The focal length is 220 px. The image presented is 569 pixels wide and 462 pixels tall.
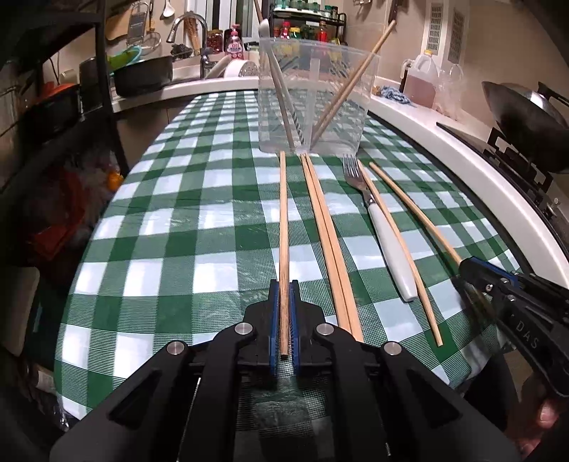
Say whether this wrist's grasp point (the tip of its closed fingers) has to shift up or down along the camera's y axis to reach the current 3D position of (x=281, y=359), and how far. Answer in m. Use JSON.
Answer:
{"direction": "down", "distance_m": 0.037}

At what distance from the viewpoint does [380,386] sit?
0.058 meters

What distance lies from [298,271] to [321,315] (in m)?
0.062

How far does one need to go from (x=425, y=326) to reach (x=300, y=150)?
25.1 centimetres

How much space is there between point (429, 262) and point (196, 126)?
1.380ft

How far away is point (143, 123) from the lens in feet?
1.948

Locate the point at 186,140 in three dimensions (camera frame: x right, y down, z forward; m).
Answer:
(-0.161, -0.147, 0.308)

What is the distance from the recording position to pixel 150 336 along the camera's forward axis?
0.106 m

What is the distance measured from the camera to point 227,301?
0.131 meters

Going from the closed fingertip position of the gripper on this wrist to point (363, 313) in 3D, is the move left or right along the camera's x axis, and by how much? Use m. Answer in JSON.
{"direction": "right", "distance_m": 0.051}

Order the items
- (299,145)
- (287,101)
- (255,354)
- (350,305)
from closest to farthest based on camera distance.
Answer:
1. (255,354)
2. (350,305)
3. (287,101)
4. (299,145)

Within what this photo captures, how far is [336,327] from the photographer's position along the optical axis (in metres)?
0.079

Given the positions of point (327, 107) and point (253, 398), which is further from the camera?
point (327, 107)

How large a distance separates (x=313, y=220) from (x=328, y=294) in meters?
0.072

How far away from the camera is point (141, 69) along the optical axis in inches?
16.20

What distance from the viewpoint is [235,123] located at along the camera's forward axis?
364mm

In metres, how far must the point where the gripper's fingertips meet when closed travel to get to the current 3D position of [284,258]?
0.026

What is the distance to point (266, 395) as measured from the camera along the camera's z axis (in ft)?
0.300

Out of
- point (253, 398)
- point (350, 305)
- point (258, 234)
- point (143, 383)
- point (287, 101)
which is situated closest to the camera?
point (143, 383)

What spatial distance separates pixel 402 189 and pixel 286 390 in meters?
0.247

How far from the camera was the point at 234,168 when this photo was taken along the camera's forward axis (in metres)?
0.244

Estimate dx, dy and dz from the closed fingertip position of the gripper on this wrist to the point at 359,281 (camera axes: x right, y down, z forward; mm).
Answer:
(53, 1, 15)

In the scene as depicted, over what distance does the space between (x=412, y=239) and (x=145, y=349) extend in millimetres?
230

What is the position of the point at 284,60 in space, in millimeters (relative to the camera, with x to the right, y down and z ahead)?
(-1, -192, 191)

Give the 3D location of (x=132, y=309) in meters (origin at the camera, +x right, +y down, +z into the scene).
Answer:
(-0.105, 0.054, 0.117)

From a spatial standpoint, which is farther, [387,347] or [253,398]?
[253,398]
